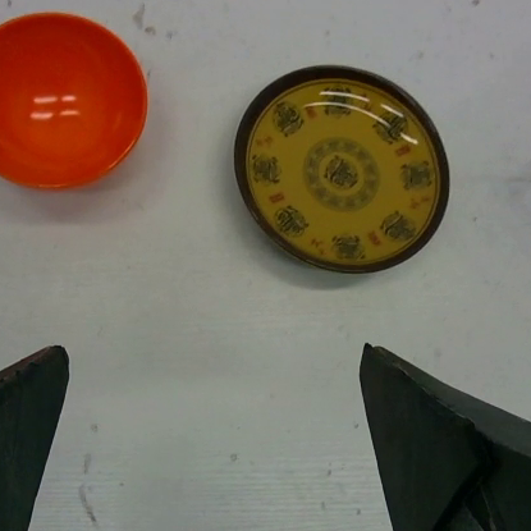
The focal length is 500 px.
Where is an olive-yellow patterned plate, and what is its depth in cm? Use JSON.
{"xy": [340, 164], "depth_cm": 34.9}
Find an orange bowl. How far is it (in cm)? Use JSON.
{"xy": [51, 90], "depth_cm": 32.1}
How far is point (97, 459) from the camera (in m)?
0.32
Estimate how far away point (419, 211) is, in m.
0.35
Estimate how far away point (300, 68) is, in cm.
37.3
